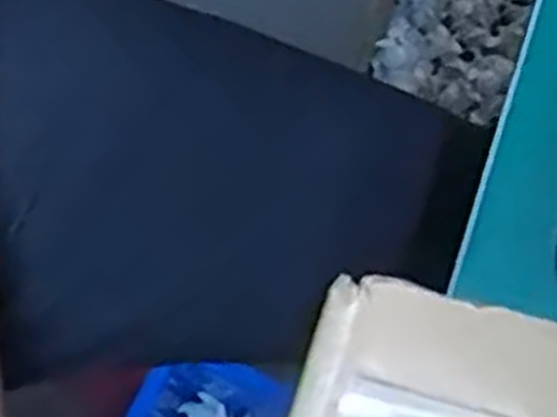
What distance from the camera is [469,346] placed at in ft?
0.75

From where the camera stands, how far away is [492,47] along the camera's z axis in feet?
3.35

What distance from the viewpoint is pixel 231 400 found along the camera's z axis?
0.92m

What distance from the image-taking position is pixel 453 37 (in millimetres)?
1022

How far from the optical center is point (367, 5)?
109.1 cm

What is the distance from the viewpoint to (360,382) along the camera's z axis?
0.782 feet

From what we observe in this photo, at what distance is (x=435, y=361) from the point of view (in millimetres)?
230

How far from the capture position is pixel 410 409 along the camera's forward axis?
239 millimetres
